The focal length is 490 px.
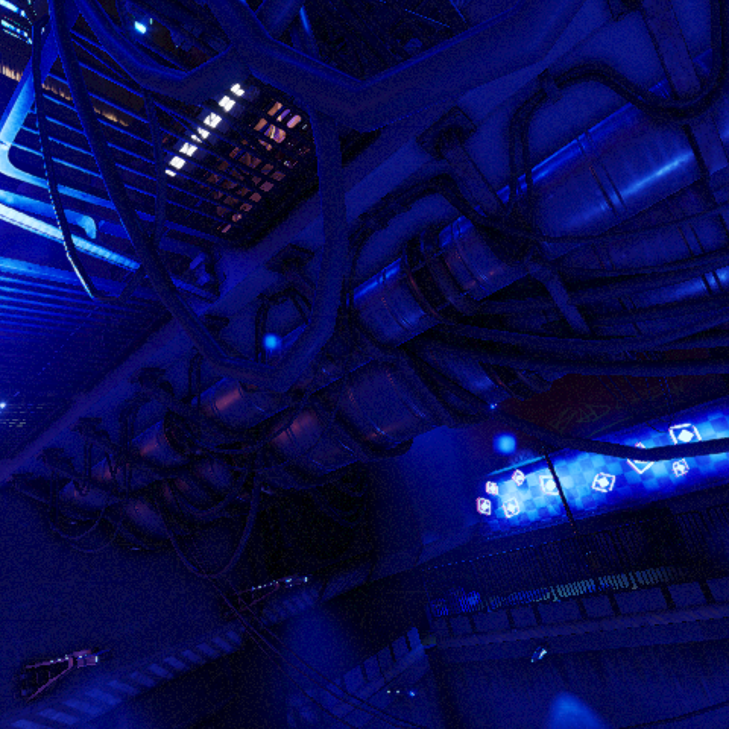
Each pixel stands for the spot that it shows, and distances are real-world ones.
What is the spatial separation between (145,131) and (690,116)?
1933 inches

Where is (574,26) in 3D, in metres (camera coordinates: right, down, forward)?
(1.47, -2.35, 3.49)

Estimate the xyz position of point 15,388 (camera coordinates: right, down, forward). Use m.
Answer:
(-4.79, 0.34, 6.75)

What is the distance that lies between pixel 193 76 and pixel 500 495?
23.9 metres

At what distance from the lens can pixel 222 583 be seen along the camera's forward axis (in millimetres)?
12490

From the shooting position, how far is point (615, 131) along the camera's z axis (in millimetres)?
4083

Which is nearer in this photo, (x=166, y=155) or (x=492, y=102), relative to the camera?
(x=492, y=102)

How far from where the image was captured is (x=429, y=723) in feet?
53.1

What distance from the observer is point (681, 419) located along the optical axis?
62.3 feet

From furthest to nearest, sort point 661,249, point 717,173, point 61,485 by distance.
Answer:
1. point 61,485
2. point 661,249
3. point 717,173

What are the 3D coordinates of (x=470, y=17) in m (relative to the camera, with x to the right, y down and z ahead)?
(0.80, -2.62, 3.80)

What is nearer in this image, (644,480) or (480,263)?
(480,263)

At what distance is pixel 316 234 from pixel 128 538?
9.39 m

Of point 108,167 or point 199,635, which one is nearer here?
point 108,167

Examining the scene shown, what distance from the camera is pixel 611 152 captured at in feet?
13.4

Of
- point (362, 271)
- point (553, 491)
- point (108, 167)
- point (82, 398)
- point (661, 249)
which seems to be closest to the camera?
point (108, 167)

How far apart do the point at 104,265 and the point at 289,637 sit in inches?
608

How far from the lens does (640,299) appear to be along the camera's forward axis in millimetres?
4943

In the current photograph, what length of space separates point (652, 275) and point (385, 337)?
2.74m

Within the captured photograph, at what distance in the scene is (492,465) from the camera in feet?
80.0

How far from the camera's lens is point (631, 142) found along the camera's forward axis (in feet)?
13.1

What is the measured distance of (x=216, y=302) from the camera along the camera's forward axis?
5.57 metres

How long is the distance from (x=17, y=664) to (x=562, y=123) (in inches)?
478
